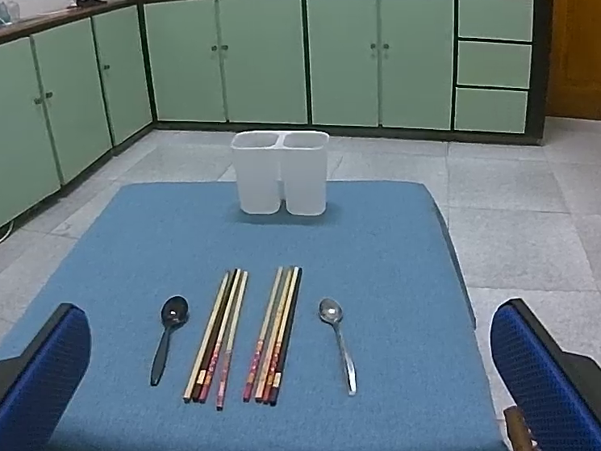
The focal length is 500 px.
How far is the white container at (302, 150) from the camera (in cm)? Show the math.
True span ≈ 13.9 cm
Edges: (304, 131), (304, 215)
Apparent span = 215 − 131 = 84 px
Distance from the camera = focal length × true span ÷ apparent span = 500 × 13.9 ÷ 84 = 82.7 cm
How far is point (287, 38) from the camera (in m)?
2.42
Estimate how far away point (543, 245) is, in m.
1.51
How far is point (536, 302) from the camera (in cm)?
126.1
